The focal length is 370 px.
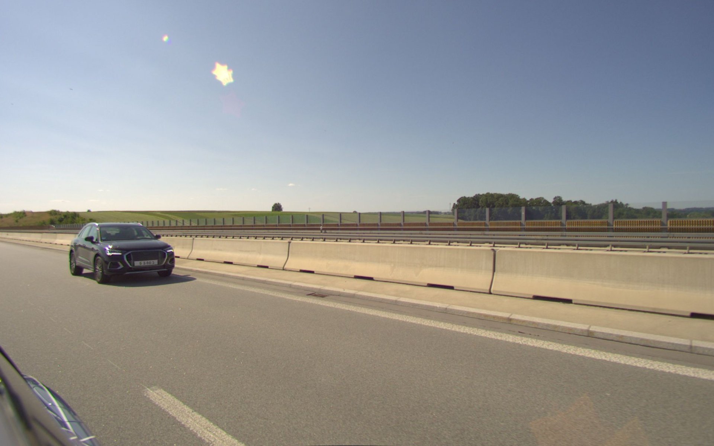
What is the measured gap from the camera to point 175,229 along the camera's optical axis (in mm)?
49163

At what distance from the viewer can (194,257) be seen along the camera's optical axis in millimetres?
14365

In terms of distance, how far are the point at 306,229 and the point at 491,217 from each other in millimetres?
15965

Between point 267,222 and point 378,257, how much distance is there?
2909cm

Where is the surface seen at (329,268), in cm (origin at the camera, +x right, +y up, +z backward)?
(-56, -116, -951)

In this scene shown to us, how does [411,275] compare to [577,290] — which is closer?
[577,290]

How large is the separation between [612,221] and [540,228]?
10.4 ft

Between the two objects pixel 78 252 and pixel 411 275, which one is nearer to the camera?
pixel 411 275

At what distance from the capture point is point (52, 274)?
12.2 metres

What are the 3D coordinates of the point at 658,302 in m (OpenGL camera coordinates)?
(4.31, -1.10, -5.21)

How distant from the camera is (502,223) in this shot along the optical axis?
21104 mm

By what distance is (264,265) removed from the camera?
11358mm

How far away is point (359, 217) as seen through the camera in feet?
92.9

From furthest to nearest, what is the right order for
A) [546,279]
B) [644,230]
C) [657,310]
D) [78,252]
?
[644,230] → [78,252] → [546,279] → [657,310]

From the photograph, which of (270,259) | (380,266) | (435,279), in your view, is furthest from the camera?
(270,259)

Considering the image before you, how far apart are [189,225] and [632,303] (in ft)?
158

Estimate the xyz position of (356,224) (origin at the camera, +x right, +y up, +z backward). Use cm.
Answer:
(37, -18, -2886)

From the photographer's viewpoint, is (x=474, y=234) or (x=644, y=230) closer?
(x=644, y=230)

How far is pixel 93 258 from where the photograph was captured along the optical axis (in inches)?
489

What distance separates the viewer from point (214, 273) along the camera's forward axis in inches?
439

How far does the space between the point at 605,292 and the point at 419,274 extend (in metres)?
3.26

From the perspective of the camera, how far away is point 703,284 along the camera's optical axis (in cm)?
502

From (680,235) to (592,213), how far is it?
369 centimetres
